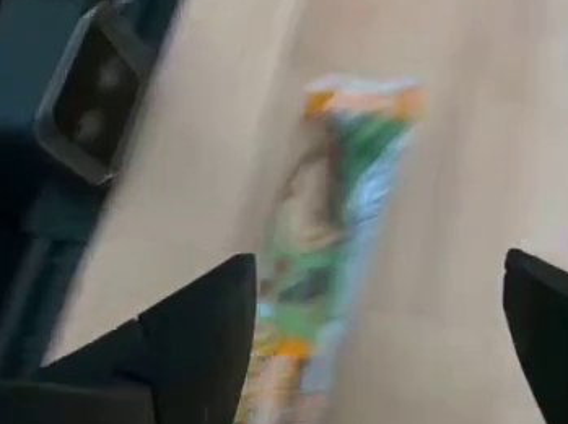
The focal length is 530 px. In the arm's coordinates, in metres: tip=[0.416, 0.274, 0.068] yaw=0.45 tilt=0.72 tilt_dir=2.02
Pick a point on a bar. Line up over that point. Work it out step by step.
Bar: at (326, 231)
Going straight down, the gripper lands at: (360, 312)
Error right in the picture ≈ -0.011 m
Error up in the picture ≈ 0.020 m
Picture right, in the arm's axes = (cos(yaw), sin(yaw)) = (cos(0.45), sin(0.45)) = (0.900, 0.435)
Picture up, in the arm's axes = (-sin(yaw), cos(yaw)) = (-0.435, 0.900)
Move = error right * picture right + error up * picture up = -0.011 * (0.900, 0.435) + 0.020 * (-0.435, 0.900) = (-0.019, 0.013) m
Goal = tip + move = (0.416, 0.274) + (-0.019, 0.013) = (0.397, 0.287) m
Distance to move = sqrt((-0.019)^2 + 0.013^2) = 0.023 m
Lined up before the move (within 0.02 m)? 0.023 >= 0.02, so no
